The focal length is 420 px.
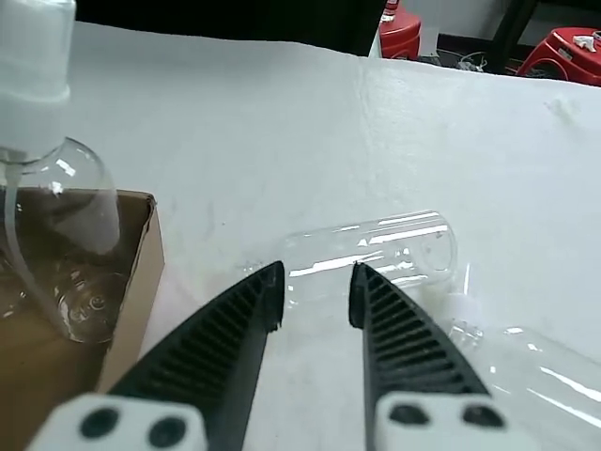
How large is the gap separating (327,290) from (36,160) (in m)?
0.149

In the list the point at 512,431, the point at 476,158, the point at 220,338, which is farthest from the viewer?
the point at 476,158

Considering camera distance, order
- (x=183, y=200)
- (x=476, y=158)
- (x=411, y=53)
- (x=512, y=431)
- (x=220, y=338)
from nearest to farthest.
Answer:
(x=512, y=431) → (x=220, y=338) → (x=183, y=200) → (x=476, y=158) → (x=411, y=53)

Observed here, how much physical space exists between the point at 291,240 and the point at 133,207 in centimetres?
9.2

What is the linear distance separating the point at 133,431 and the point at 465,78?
1.354ft

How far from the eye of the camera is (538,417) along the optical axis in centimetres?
20.3

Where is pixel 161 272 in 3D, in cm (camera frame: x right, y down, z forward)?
(-7.8, 2.5, 22.2)

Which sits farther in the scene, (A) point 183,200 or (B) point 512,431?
(A) point 183,200

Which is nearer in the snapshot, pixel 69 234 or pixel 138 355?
pixel 69 234

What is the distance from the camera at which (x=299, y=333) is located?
0.707 ft

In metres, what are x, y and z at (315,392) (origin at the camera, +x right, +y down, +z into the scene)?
(0.002, 0.078, 0.198)

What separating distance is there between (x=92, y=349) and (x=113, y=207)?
0.253 ft

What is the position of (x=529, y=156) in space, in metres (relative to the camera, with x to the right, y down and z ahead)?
(0.172, -0.054, 0.334)

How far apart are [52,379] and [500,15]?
1985 mm

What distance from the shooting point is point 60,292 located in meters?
0.205

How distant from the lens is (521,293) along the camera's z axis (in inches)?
9.71

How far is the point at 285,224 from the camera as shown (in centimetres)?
25.8

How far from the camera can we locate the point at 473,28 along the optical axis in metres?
1.745

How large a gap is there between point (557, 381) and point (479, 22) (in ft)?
6.073

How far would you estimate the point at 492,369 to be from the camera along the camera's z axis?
21.5 cm

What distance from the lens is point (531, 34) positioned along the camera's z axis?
1672 millimetres

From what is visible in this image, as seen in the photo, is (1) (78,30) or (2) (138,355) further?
(1) (78,30)

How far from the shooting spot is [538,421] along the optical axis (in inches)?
7.95
